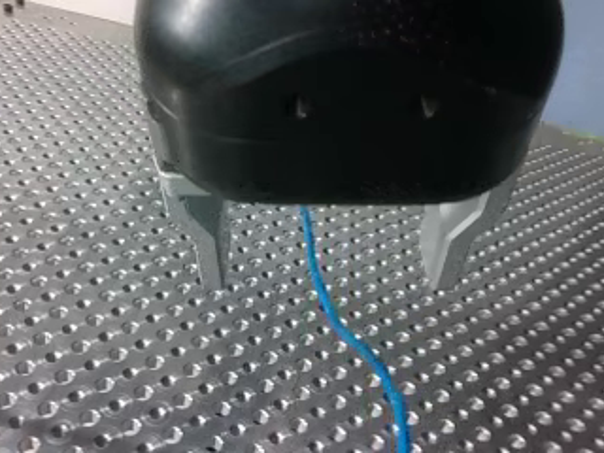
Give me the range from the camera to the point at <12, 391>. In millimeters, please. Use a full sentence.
Looking through the camera, the point at <12, 391> is about 272 mm away.

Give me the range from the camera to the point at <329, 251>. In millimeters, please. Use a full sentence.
Looking through the camera, the point at <329, 251> is about 421 mm away.

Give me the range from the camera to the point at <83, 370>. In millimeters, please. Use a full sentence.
Looking through the camera, the point at <83, 370> is about 290 mm away.

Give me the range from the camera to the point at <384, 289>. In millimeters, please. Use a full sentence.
Looking through the camera, the point at <384, 289> is about 395 mm away.

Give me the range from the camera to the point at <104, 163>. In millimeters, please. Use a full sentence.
Looking through the camera, the point at <104, 163> is about 445 mm away.

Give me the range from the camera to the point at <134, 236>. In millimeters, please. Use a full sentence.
Looking through the camera, the point at <134, 236> is about 386 mm away.

